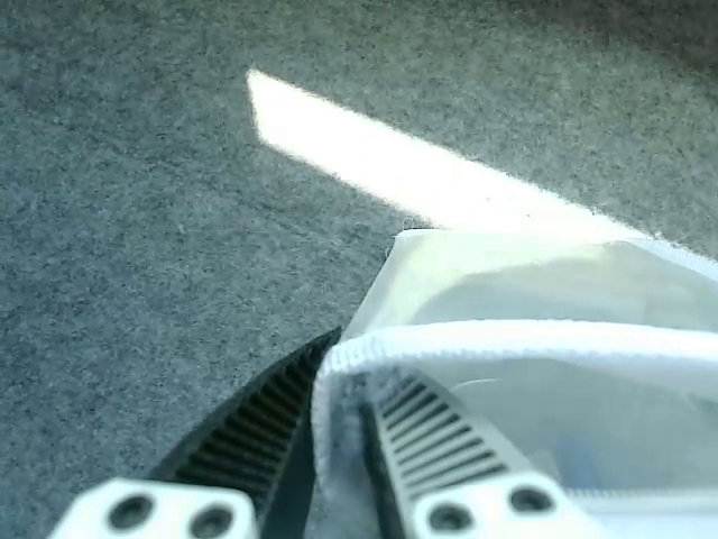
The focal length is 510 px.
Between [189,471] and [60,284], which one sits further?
[60,284]

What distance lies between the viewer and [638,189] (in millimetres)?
310

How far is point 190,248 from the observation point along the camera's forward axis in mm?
291

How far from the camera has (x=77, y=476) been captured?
265 millimetres

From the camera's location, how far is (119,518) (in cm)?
7.0

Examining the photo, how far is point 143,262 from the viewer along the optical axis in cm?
28.9

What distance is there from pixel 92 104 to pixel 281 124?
11.4 cm

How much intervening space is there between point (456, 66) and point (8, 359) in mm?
312

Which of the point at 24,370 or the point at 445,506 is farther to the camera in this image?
the point at 24,370

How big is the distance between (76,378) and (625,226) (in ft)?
1.064

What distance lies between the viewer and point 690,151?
0.317 metres

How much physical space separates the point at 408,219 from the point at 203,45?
16.9 centimetres

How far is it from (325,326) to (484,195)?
0.402ft

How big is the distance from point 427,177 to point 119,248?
0.604 ft

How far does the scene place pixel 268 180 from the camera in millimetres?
302

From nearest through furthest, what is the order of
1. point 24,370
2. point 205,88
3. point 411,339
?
1. point 411,339
2. point 24,370
3. point 205,88

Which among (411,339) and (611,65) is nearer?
(411,339)

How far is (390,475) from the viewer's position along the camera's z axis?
8.3 centimetres

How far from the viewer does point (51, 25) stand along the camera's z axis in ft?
1.042

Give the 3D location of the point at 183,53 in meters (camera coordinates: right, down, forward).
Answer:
(-0.109, -0.133, 0.317)

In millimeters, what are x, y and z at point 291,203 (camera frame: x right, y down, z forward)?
(-40, -38, 299)

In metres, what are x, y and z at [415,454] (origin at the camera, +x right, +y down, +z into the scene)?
(0.010, 0.032, 0.086)

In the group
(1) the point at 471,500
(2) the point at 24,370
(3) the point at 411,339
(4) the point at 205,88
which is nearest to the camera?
(1) the point at 471,500
